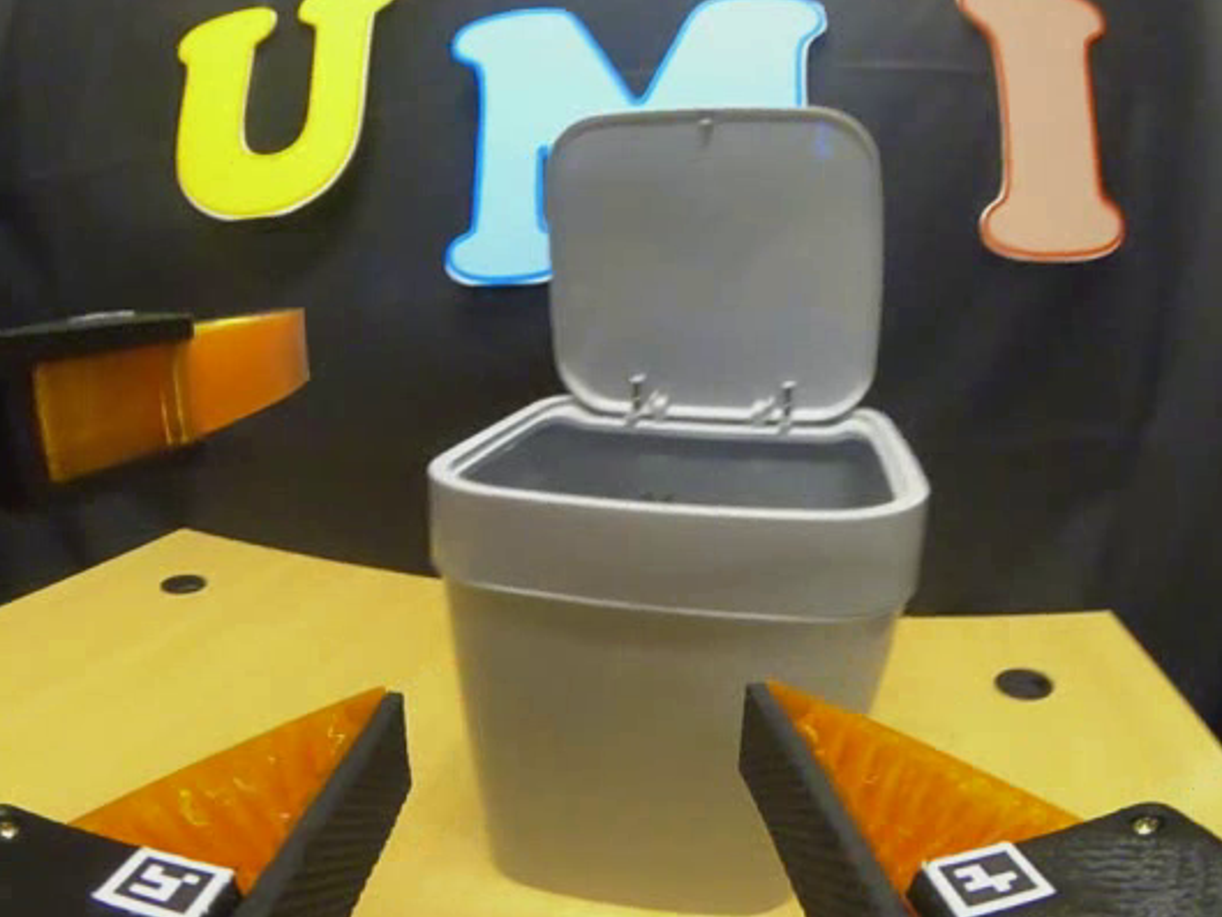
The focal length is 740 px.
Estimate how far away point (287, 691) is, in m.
0.540
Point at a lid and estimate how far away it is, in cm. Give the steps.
Pixel: (714, 204)
Endpoints: (553, 265), (881, 265)
Size in pixels = 881 - 553 = 328 px
Actual size ≈ 18.8 cm
Depth = focal length · actual size / size in pixels = 740 · 18.8 / 328 = 42.4 cm
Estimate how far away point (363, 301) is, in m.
0.708
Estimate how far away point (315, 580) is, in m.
0.769
